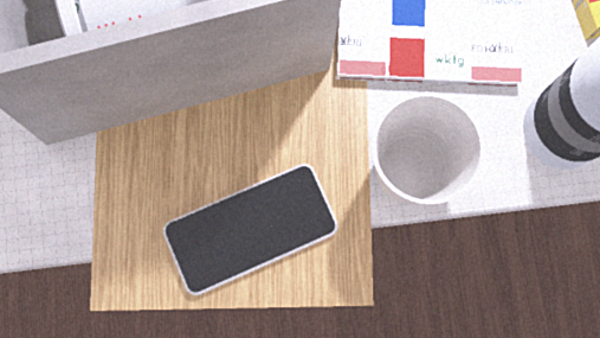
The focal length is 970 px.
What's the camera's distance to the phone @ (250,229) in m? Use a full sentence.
The phone @ (250,229) lies at roughly 0.844 meters from the camera.
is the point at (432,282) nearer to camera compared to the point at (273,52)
No
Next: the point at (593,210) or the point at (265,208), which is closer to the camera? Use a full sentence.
Weighing the point at (593,210) against the point at (265,208) for camera distance, the nearer is the point at (265,208).
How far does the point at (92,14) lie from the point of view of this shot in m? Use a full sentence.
The scene depth at the point at (92,14) is 0.792 meters.
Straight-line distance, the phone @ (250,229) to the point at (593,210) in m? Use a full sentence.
Between the phone @ (250,229) and the point at (593,210), the distance is 1.000 meters.
